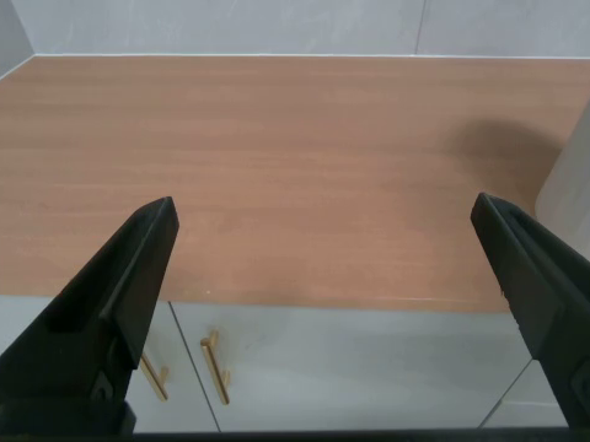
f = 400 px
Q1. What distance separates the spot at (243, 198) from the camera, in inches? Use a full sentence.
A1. The spot at (243, 198) has a depth from the camera of 18.6 in.

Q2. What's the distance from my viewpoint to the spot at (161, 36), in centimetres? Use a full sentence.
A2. The depth of the spot at (161, 36) is 80.8 cm.

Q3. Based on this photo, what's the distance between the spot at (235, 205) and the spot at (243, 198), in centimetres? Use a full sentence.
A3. The distance of the spot at (235, 205) from the spot at (243, 198) is about 1.6 cm.

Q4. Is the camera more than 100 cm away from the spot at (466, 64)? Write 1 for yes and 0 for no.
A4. 0

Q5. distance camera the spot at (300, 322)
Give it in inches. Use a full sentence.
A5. Along the camera's viewing axis, the spot at (300, 322) is 15.6 in out.

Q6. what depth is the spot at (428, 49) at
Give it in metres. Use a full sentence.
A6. The depth of the spot at (428, 49) is 0.808 m.

